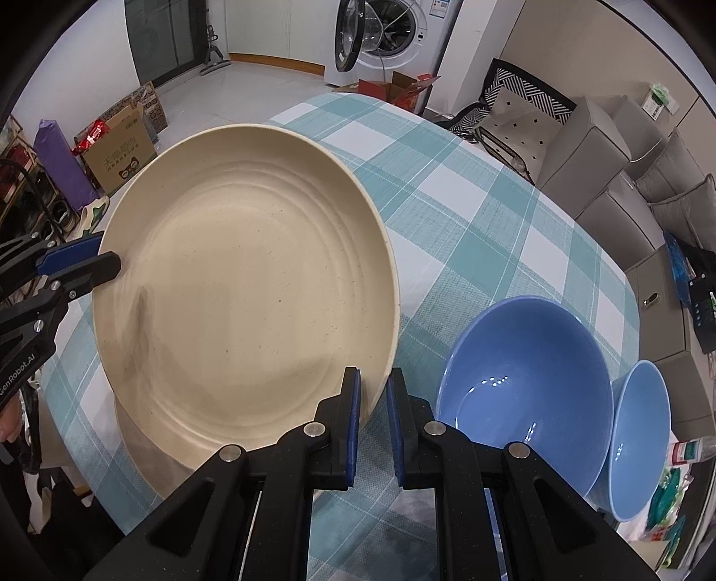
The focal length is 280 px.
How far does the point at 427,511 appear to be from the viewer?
183 millimetres

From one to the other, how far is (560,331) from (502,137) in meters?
1.557

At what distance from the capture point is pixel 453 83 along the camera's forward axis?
0.885m

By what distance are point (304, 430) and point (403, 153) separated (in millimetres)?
363

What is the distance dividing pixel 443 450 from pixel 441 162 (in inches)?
14.64

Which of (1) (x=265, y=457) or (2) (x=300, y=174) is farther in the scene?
(2) (x=300, y=174)

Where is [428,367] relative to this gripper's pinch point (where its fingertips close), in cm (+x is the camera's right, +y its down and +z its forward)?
(4.8, 1.4, 10.1)

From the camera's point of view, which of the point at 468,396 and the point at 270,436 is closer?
the point at 270,436

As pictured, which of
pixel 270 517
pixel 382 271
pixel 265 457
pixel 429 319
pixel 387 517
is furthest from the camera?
pixel 429 319

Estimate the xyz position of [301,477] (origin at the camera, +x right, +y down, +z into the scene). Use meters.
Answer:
(-0.017, 0.041, 0.056)

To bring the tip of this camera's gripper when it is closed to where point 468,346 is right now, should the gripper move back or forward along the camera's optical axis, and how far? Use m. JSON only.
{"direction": "forward", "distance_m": 0.030}

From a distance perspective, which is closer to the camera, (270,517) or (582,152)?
(270,517)

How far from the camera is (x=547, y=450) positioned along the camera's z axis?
0.577 feet

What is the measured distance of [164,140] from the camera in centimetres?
89.1

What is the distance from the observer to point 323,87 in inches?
45.95

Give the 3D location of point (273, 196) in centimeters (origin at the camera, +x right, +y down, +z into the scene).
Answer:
(-5.3, -6.1, 13.4)

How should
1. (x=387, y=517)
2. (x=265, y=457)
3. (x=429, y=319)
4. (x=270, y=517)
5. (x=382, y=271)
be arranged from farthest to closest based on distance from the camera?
1. (x=429, y=319)
2. (x=387, y=517)
3. (x=382, y=271)
4. (x=265, y=457)
5. (x=270, y=517)

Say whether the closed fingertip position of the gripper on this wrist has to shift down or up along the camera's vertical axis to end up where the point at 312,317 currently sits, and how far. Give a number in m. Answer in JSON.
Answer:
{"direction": "up", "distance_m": 0.032}

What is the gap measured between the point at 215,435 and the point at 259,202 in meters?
0.135

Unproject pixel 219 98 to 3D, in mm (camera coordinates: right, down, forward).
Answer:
(-894, -1243, 1069)

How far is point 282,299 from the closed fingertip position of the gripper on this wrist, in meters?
0.064

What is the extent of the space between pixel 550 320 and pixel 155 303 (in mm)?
274

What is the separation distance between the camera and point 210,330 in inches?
5.31

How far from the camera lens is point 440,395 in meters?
0.136

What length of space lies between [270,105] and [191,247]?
4.716 feet

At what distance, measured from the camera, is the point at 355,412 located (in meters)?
0.089

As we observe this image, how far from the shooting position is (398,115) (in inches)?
14.64
